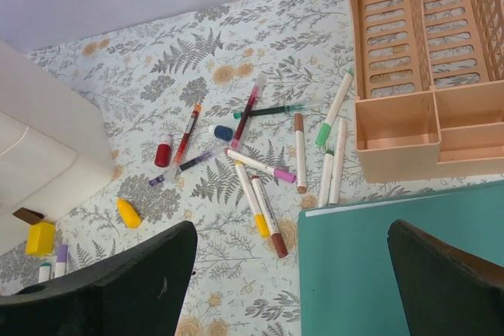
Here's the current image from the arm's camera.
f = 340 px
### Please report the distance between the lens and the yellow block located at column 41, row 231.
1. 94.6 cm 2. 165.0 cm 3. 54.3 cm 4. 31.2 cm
3.

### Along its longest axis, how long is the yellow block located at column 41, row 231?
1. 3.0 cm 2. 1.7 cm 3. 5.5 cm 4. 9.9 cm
3.

